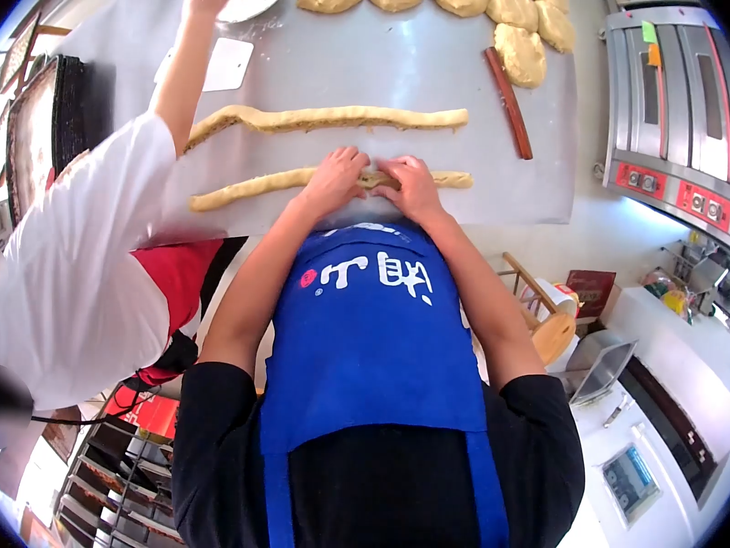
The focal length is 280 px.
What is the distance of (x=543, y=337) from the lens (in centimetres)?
95.3

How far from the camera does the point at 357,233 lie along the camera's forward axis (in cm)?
48.6

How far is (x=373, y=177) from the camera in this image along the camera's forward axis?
0.530 m

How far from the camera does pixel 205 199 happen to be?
0.496 meters

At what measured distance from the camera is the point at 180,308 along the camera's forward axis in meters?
0.493

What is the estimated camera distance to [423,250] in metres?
0.472

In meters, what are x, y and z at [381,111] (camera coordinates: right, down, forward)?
(0.033, -0.316, 0.484)

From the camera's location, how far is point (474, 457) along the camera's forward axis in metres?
0.181

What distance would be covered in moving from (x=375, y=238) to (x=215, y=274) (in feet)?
1.872

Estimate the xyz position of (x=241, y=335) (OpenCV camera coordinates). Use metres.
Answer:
(-0.170, 0.085, 0.357)

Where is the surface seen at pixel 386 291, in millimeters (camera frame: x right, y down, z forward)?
(27, 22, 352)

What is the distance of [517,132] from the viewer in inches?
20.34

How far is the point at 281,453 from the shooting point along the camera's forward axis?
18.9 centimetres

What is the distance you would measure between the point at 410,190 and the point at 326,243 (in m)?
0.173

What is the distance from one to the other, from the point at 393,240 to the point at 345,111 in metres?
0.268

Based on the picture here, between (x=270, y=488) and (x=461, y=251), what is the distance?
430 mm
